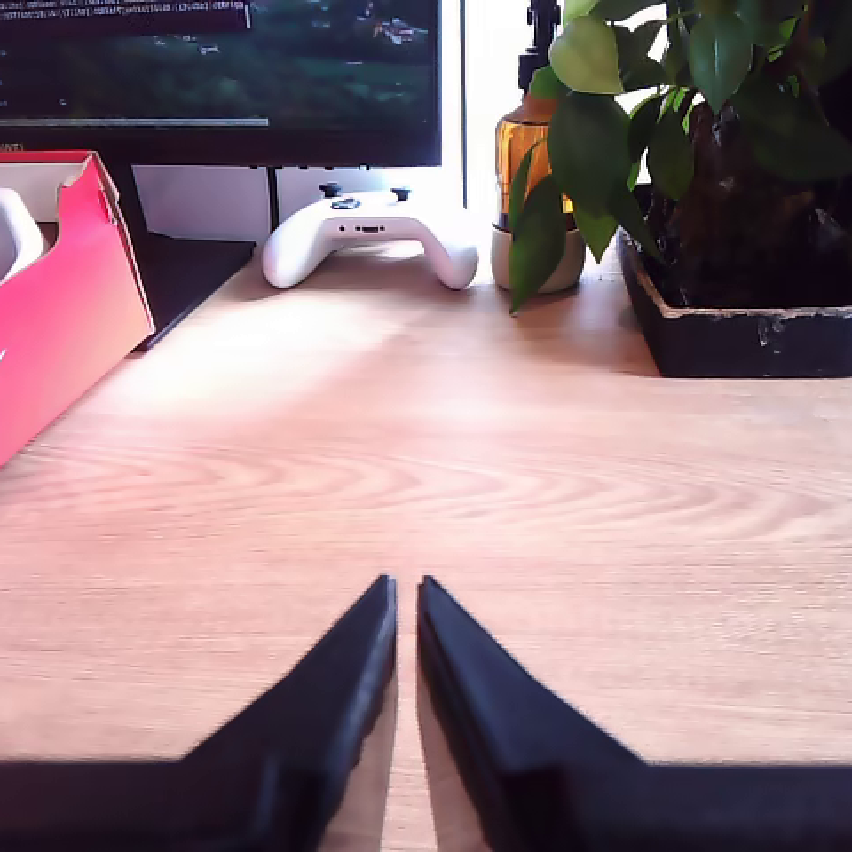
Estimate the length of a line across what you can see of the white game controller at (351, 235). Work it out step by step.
True span: about 14.4 cm
Edges: (272, 235), (469, 237)
Span in the image = sqrt((469 - 272)^2 + (237 - 235)^2) = 197 px
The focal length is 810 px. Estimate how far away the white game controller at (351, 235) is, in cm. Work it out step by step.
Depth = focal length * true span / span in the image = 810 * 14.4 / 197 = 59.2 cm
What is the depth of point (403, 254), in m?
0.636
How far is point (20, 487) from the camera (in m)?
0.404
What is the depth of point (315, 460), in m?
0.406
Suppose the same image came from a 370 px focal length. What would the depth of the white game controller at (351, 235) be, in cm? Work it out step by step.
Depth = focal length * true span / span in the image = 370 * 14.4 / 197 = 27.0 cm
